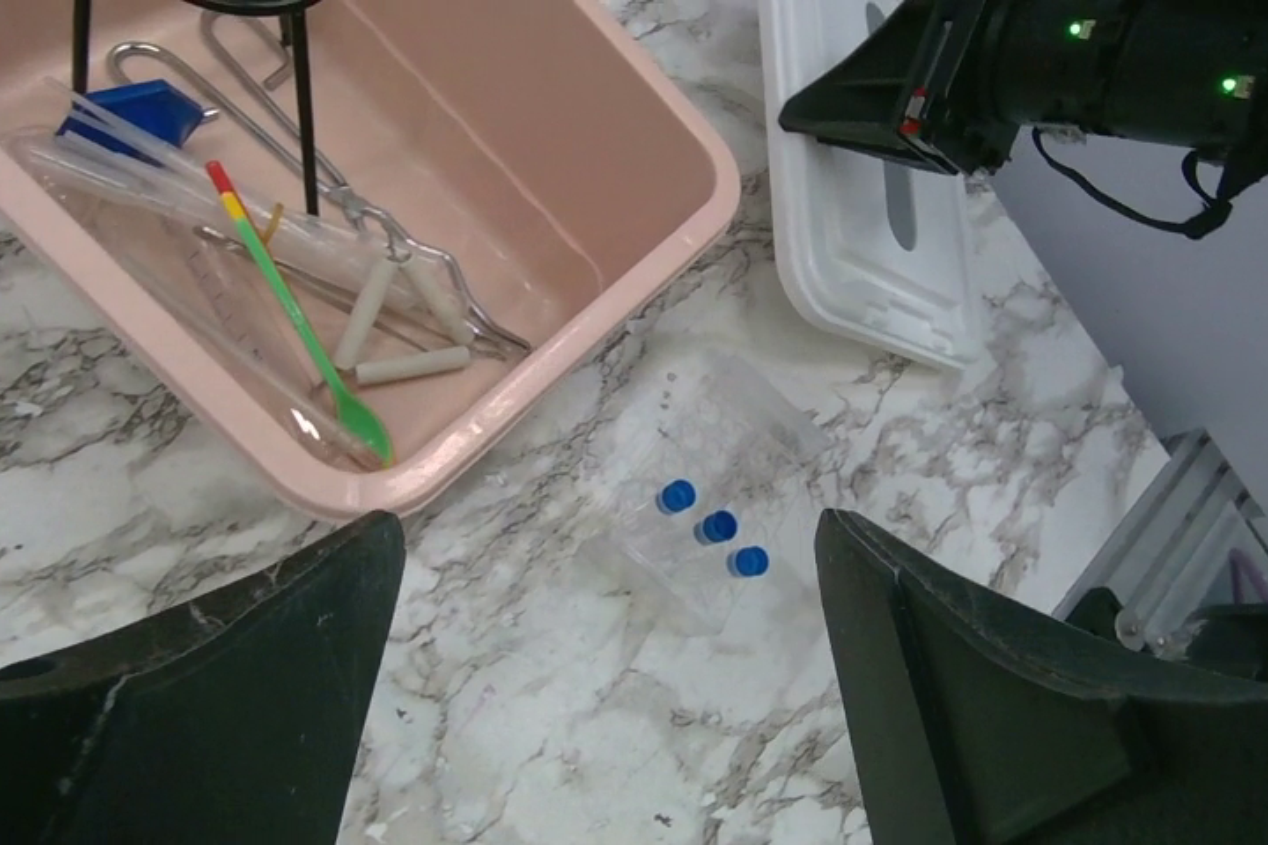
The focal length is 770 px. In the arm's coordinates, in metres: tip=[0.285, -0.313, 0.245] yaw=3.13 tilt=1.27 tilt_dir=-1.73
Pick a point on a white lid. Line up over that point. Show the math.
White lid: at (869, 215)
Where the gripper would land: (417, 639)
Gap right in the picture ~ 0.217 m
Gap up in the picture ~ 0.239 m
Picture right, in the arm's axes = (cos(yaw), sin(yaw)) = (cos(3.13), sin(3.13)) = (-1.000, 0.012)
Picture up, in the arm's axes = (-sin(yaw), cos(yaw)) = (-0.012, -1.000)
Move = gap right * picture right + gap up * picture up = 0.217 * (-1.000, 0.012) + 0.239 * (-0.012, -1.000) = (-0.220, -0.236) m
Goal = tip + move = (0.285, -0.313) + (-0.220, -0.236) = (0.065, -0.549) m
Length of the move = sqrt((-0.220)**2 + (-0.236)**2) = 0.323 m
Lined up to begin with (within 0.02 m)? 0.323 >= 0.02, so no
